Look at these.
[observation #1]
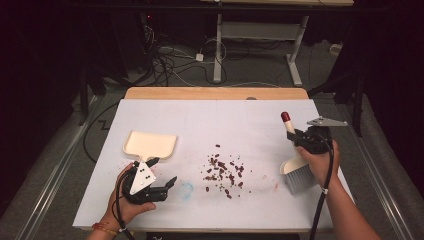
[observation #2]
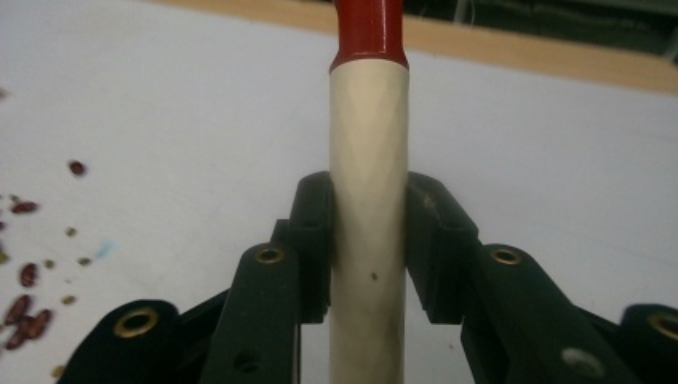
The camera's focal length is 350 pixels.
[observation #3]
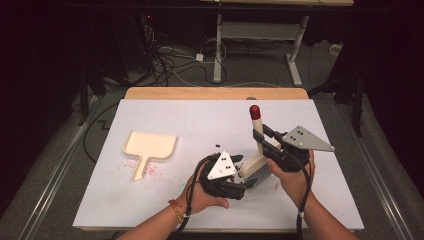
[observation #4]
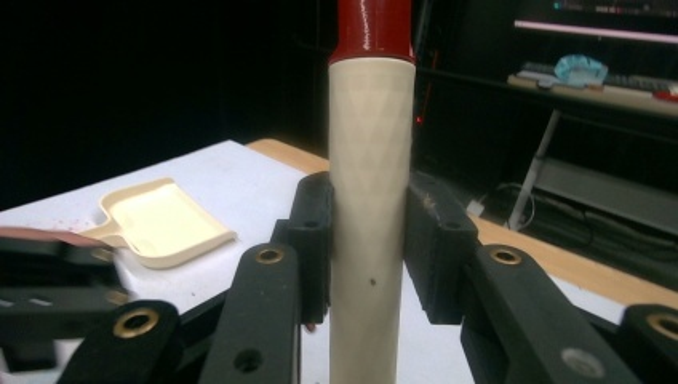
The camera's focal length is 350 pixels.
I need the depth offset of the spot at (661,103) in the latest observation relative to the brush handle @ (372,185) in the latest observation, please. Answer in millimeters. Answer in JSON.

{"answer_mm": 845}

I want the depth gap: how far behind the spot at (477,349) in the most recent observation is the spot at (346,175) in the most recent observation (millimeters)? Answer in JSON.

{"answer_mm": 21}

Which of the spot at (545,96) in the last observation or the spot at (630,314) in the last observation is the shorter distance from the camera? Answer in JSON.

{"answer": "spot at (630,314) in the last observation"}

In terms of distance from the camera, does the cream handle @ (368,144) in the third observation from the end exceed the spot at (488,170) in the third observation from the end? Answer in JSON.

{"answer": false}

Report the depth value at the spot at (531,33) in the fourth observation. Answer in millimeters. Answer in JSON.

{"answer_mm": 1420}

